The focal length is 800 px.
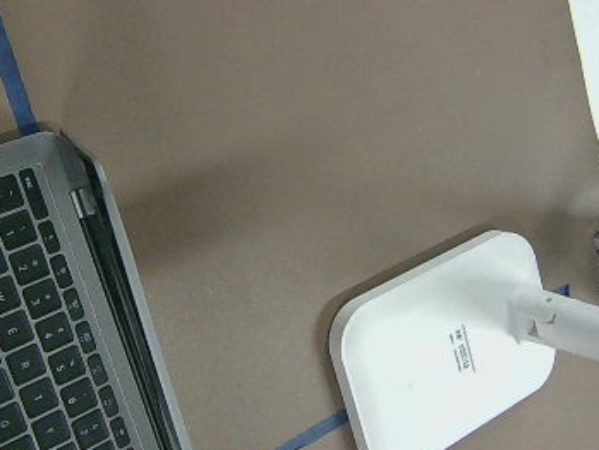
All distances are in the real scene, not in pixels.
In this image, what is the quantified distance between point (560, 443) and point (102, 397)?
0.369 m

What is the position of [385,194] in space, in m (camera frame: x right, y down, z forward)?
(0.056, -0.020, 0.526)

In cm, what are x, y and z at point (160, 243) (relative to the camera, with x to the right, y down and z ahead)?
(-7.8, 1.0, 45.0)

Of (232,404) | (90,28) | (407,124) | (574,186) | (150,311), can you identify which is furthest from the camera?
(574,186)

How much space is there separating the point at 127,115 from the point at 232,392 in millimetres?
175

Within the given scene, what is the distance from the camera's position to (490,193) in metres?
0.571

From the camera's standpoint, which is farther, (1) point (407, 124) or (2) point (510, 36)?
(2) point (510, 36)

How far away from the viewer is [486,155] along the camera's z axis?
1.859 ft

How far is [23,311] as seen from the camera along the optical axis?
0.410m

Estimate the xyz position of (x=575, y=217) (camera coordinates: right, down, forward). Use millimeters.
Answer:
(210, -6, 615)

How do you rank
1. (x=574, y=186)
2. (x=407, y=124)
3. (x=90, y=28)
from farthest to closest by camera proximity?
(x=574, y=186)
(x=407, y=124)
(x=90, y=28)

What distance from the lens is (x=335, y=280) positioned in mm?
512

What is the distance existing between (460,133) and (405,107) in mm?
50

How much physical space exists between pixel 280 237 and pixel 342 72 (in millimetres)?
111

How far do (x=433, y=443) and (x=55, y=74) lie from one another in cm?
34.0

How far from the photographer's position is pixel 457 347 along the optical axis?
54.6cm

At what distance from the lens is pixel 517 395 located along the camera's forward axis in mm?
580

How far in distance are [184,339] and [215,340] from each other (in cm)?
2.0

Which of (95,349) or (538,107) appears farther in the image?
(538,107)

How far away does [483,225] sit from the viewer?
570mm

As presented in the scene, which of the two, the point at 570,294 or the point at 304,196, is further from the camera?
the point at 570,294

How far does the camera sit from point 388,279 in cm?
53.3

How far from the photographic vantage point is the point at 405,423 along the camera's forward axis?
1.747 feet
